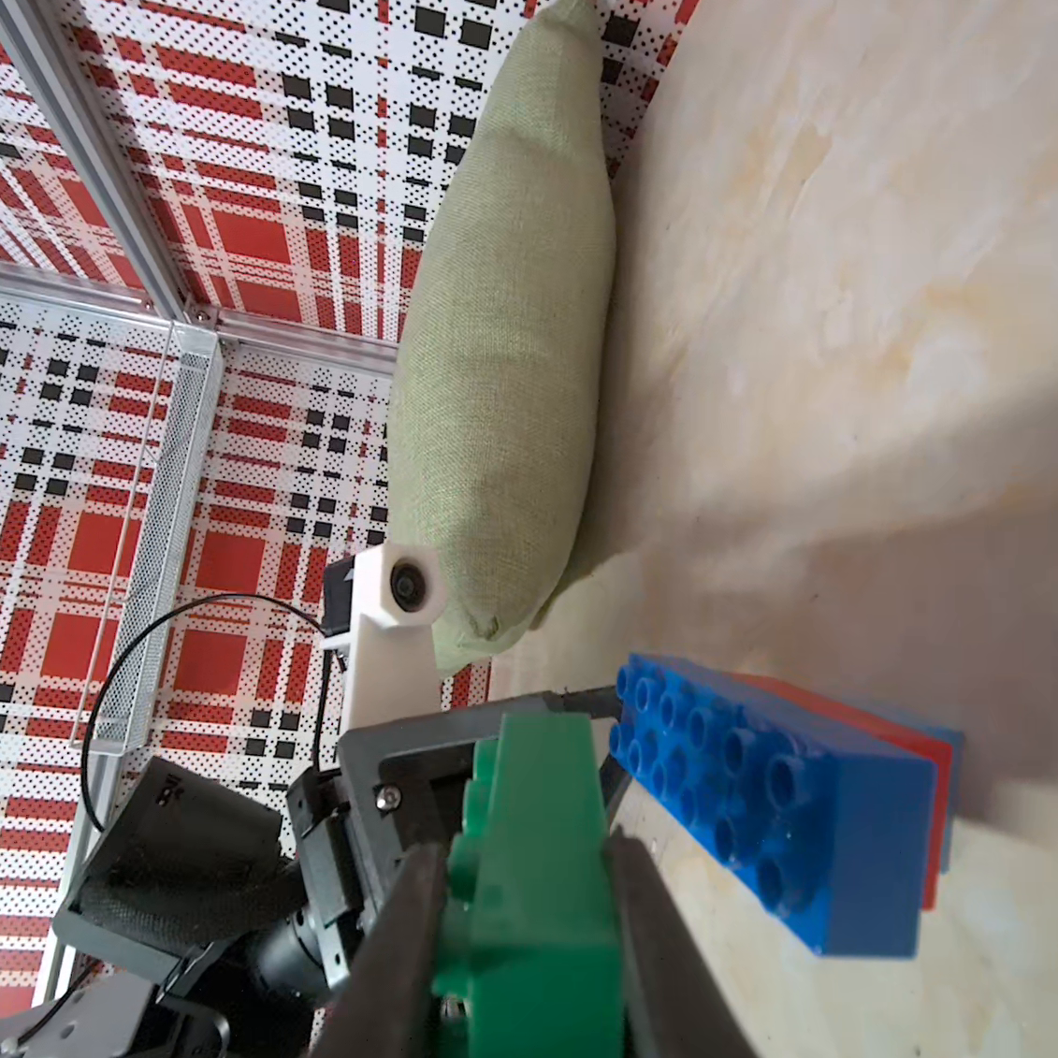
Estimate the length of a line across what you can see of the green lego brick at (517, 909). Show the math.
True size ≈ 2.1 cm
Edge pixels: (444, 909), (615, 909)
Size in the image = 615 − 444 = 171 px
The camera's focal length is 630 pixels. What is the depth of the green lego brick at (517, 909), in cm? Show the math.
Distance = focal length × true size ÷ size in the image = 630 × 2.1 ÷ 171 = 7.7 cm
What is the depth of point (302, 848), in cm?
21.1
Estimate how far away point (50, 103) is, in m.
0.490
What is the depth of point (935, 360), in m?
0.173
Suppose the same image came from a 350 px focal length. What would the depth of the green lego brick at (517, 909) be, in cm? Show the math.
Distance = focal length × true size ÷ size in the image = 350 × 2.1 ÷ 171 = 4.3 cm
